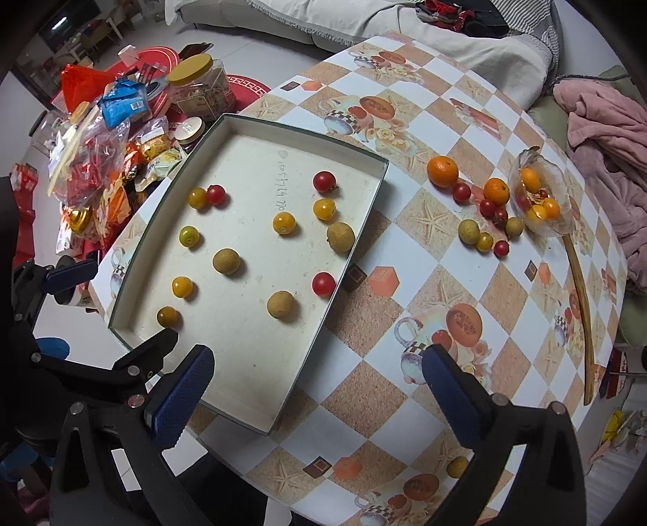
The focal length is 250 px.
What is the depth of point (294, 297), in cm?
23.7
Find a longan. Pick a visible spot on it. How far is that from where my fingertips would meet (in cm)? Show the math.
Where the fingertips would meet: pixel (319, 344), depth ≈ 12.9 cm
Longan: pixel (227, 261), depth ≈ 22.1 cm
Ahead = object depth - fingertip depth = 22.1 - 12.9 = 9.2 cm
Right of the fingertips ≈ -8.5 cm
Down from the fingertips ≈ -5.0 cm
Straight-line distance = √(ahead² + right² + down²) = √(9.2² + (-8.5)² + (-5.0)²) = 13.5 cm
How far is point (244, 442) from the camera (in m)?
0.211
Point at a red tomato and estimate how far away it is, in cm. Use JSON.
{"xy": [324, 181], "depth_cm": 23.7}
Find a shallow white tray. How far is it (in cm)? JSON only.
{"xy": [251, 417], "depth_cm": 20.6}
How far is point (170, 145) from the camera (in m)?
0.438
